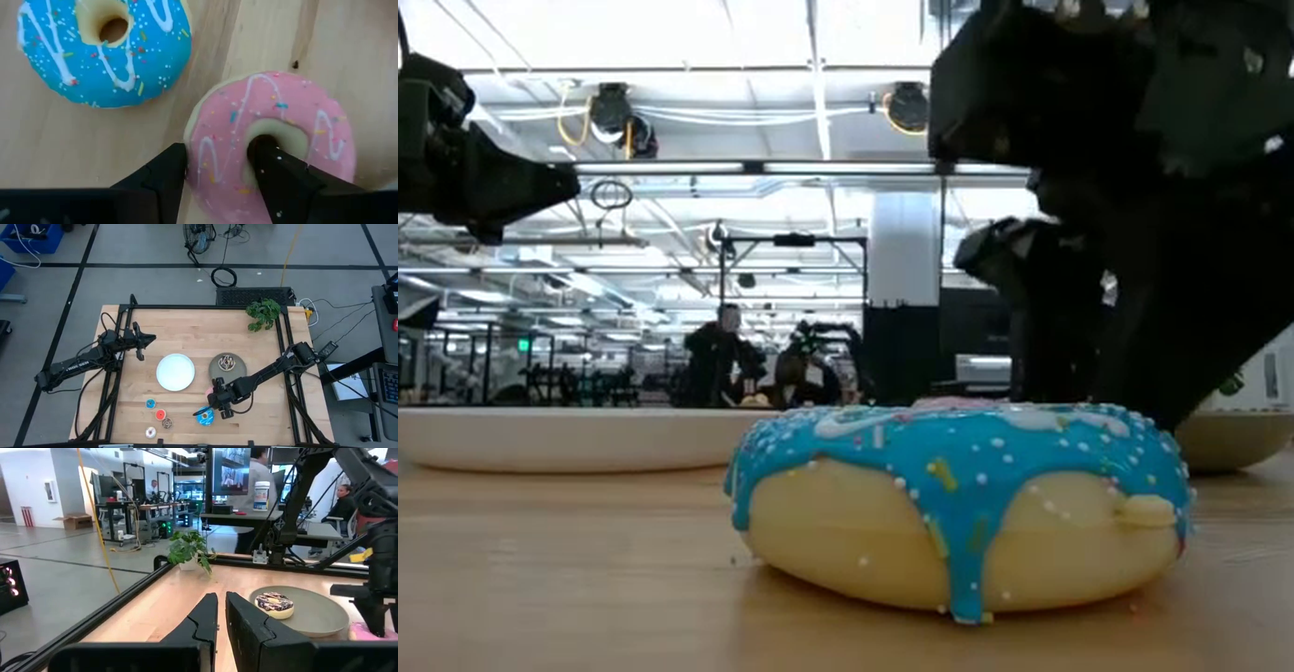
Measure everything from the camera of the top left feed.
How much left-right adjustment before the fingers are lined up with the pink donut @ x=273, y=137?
2.4 cm right, more or less.

